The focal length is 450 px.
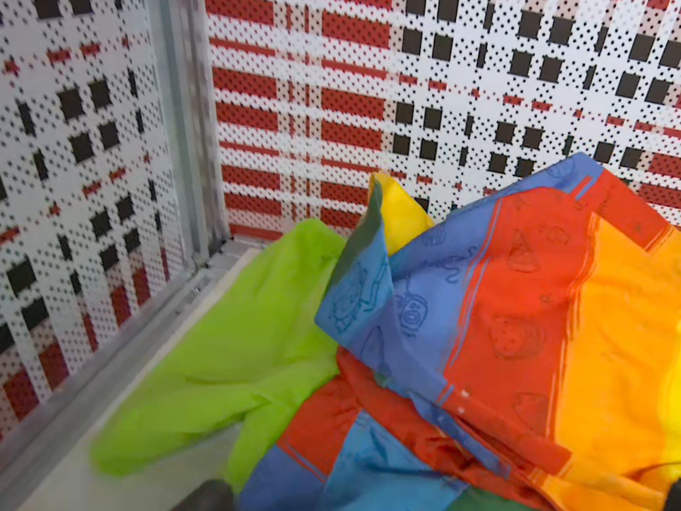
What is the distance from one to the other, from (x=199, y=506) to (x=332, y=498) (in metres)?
0.151

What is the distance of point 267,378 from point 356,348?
3.55 inches

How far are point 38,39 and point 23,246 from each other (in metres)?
0.140

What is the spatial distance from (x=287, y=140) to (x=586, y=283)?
0.387m

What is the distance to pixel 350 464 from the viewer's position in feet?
0.765

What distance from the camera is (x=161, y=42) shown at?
47.3 cm

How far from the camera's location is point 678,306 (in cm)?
20.8

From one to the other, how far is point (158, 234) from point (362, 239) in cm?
35.1

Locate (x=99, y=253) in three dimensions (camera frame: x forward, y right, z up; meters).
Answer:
(0.475, -0.210, 0.002)

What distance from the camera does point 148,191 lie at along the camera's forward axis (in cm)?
51.9

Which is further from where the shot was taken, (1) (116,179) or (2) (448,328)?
(1) (116,179)

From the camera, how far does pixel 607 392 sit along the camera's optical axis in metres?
0.185

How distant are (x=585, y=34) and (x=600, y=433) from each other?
1.183 ft

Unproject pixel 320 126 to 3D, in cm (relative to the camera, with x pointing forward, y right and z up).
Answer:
(51.2, -1.6, 13.3)

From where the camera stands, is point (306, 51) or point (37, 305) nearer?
point (37, 305)

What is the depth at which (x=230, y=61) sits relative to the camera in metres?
0.503

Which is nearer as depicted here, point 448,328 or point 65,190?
point 448,328

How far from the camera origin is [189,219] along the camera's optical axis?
572 millimetres

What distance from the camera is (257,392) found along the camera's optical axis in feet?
0.896

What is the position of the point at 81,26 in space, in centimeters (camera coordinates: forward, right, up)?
(40.2, -19.1, 16.6)

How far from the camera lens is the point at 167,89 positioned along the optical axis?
0.495 m

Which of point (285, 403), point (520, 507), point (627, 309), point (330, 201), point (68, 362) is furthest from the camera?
point (330, 201)

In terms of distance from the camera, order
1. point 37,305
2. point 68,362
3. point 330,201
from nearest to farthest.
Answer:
1. point 37,305
2. point 68,362
3. point 330,201
